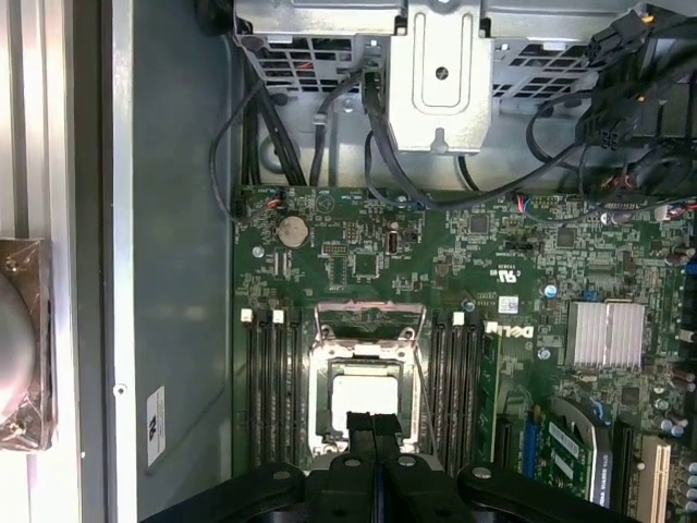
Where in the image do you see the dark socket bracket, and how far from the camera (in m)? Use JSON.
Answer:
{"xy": [315, 381], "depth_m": 0.296}

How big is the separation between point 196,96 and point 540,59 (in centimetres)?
18.0

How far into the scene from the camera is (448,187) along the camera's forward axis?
0.299m

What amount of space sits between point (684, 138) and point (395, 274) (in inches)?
6.74

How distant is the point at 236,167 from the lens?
29.6 centimetres

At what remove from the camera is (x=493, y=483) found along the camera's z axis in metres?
0.103

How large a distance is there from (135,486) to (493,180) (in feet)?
0.880

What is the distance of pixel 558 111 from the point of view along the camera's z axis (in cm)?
29.7

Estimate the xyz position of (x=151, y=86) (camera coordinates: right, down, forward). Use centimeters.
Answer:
(-7.6, -7.0, 16.6)

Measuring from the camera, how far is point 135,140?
0.464ft

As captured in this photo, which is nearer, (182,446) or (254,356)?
(182,446)

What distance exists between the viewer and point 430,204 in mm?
262

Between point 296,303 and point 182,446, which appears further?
point 296,303

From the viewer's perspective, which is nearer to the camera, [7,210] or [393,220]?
[393,220]

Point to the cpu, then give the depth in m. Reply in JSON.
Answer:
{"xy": [363, 393], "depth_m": 0.290}

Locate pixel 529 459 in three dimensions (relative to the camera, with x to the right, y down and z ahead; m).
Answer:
(0.124, 0.132, 0.292)

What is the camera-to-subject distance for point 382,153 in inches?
8.58

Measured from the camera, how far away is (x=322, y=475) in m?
0.110

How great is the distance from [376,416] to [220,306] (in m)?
0.160
